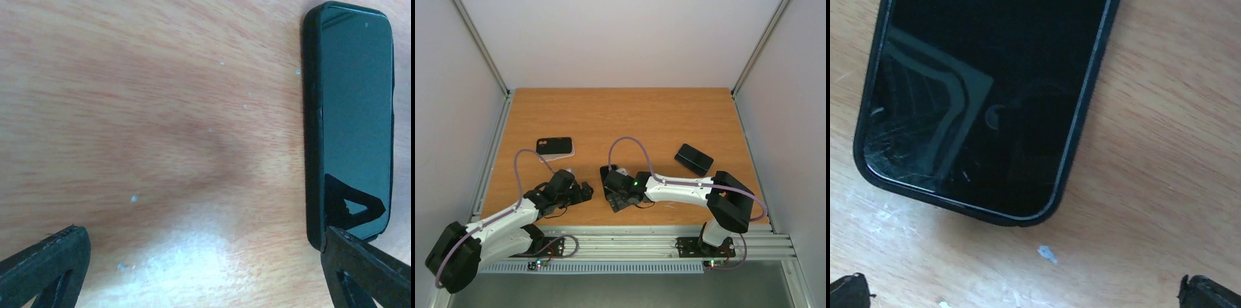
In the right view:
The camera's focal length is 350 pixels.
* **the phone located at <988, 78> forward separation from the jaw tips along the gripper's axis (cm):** 4.9
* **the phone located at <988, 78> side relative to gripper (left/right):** left
